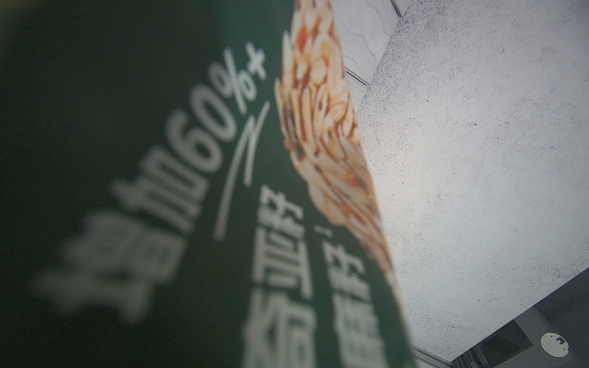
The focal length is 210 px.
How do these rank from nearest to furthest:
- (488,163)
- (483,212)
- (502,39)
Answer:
(502,39) → (488,163) → (483,212)

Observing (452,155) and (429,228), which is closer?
(452,155)

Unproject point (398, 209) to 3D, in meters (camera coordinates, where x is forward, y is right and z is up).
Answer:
(0.492, 0.256, -0.034)

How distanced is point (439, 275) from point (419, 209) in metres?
0.202

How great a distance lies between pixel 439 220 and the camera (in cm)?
48.6

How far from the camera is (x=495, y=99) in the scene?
378 mm

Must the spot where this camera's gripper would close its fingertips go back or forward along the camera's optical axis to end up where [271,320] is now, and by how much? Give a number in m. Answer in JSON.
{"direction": "back", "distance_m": 0.039}

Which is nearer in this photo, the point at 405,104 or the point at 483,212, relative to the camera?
the point at 405,104

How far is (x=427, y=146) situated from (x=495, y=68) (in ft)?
0.497

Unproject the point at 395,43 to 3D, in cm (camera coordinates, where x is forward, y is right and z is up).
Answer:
(37.4, 18.9, 25.5)

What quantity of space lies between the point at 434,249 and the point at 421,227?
0.238 feet

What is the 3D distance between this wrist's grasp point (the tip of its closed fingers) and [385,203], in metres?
0.456

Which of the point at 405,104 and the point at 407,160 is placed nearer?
the point at 405,104

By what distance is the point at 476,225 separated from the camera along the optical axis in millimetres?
478

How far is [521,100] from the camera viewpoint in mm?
373

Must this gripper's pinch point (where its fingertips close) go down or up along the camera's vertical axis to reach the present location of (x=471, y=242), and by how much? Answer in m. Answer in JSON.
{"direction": "down", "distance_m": 0.057}

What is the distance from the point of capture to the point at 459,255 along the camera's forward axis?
0.515 metres

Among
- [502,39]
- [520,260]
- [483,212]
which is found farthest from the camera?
[520,260]

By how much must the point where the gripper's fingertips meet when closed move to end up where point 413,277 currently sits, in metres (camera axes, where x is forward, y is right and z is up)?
(0.468, 0.332, -0.161)

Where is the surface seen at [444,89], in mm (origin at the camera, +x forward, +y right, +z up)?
(385, 287, 182)

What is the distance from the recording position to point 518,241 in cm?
47.7

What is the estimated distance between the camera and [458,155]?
0.426 metres

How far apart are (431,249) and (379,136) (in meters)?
0.308

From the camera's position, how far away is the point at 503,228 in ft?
1.545

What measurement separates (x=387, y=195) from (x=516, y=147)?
0.808ft

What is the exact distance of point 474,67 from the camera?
36.6cm

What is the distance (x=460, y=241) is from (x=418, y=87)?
1.171 ft
